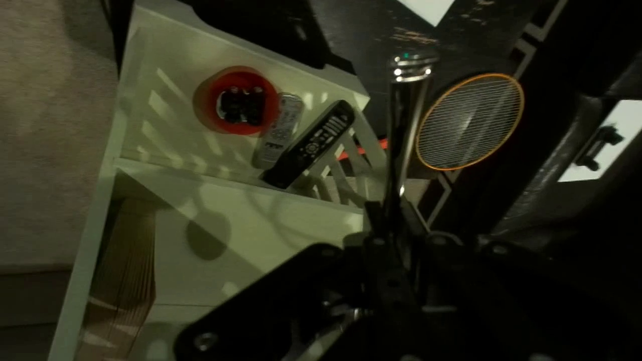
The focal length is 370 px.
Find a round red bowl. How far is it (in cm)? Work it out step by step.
Location: (270, 101)
Opposite edges: (205, 97), (277, 103)
Apparent span = sqrt((277 - 205)^2 + (103 - 97)^2) = 72 px
Actual span: about 11.6 cm
Distance from the camera = focal length * actual span / apparent span = 370 * 11.6 / 72 = 59.6 cm
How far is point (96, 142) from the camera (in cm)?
116.7
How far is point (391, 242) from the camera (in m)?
0.13
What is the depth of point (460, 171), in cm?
147.1
